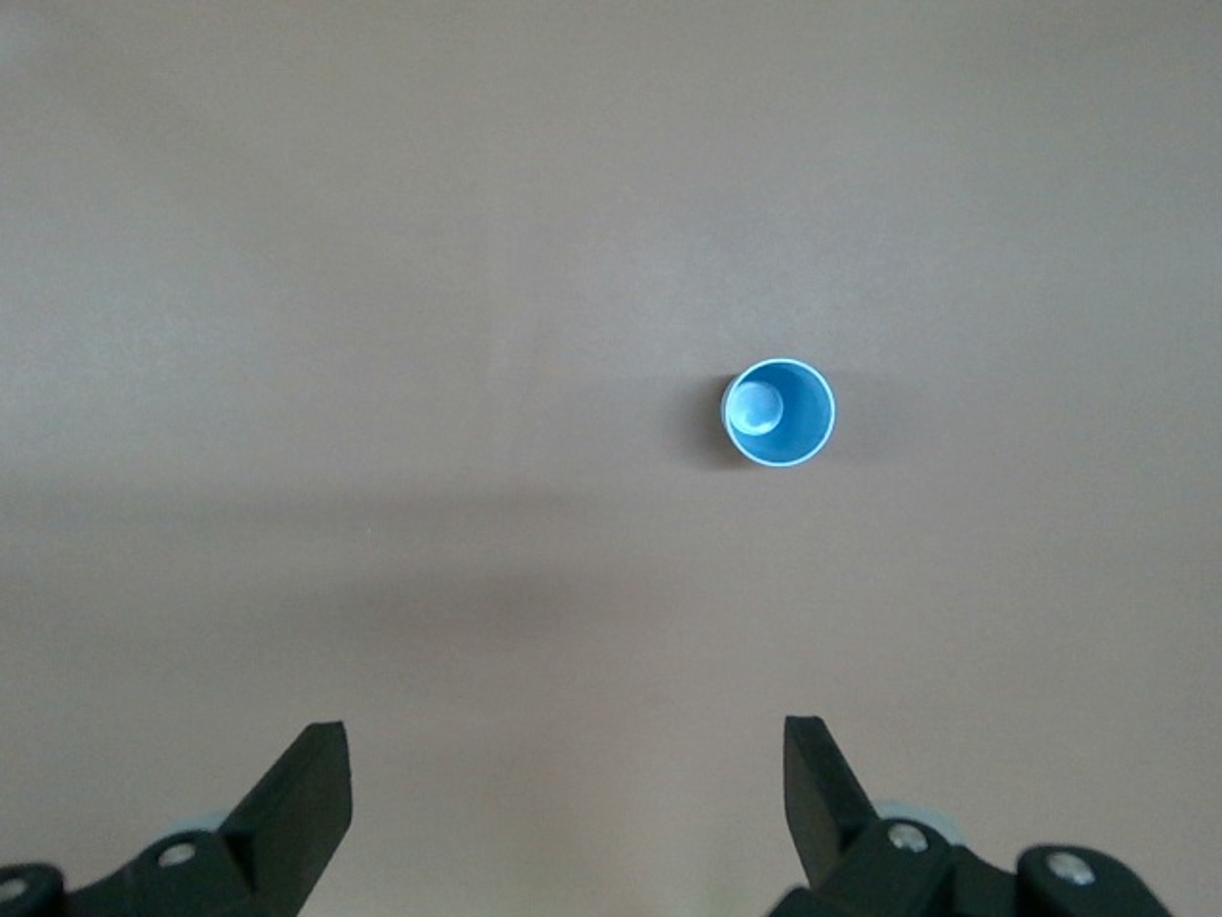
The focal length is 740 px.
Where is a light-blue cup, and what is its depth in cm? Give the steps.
Pixel: (778, 409)
Edge pixels: (740, 450), (817, 373)
Size in pixels = sqrt((817 - 740)^2 + (450 - 373)^2) = 109 px
Actual size: about 9.0 cm
Distance from the camera = focal length * actual size / size in pixels = 740 * 9.0 / 109 = 61.1 cm
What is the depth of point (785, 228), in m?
0.615
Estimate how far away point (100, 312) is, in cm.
63.6
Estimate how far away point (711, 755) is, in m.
0.674
